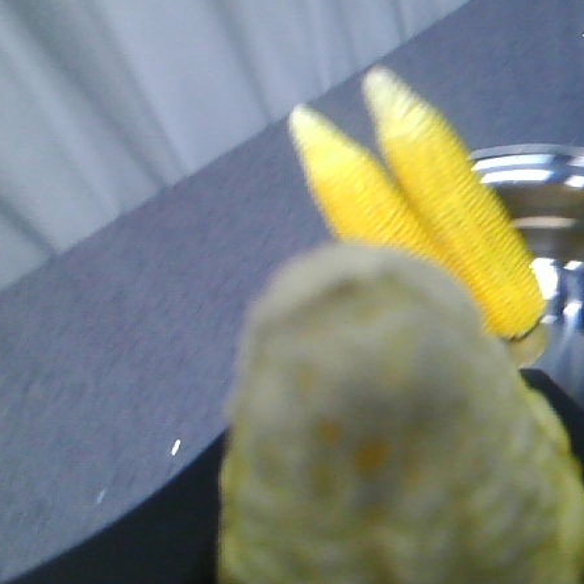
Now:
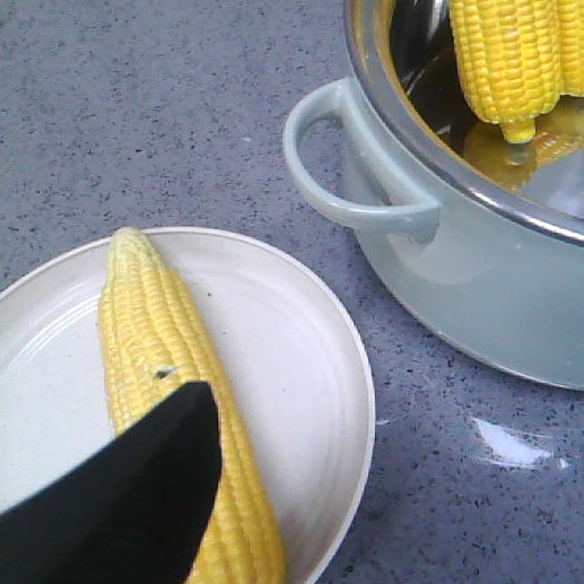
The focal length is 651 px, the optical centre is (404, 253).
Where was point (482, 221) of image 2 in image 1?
hidden
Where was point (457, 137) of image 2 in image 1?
hidden
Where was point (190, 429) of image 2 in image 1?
on the gripper
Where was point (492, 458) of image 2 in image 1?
out of view
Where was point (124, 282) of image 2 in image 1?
out of view
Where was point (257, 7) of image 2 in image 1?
[234, 305]
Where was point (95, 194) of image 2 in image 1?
hidden
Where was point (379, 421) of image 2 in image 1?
out of view
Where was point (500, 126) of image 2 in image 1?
hidden
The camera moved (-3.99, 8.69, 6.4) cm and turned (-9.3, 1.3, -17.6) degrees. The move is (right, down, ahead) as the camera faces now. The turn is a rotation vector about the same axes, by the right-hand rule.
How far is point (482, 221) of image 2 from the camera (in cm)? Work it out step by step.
In image 1: hidden, so can't triangulate
Depth by eye ≈ 22.5 cm
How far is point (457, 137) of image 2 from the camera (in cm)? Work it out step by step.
In image 1: hidden, so can't triangulate
Depth by eye ≈ 35.4 cm
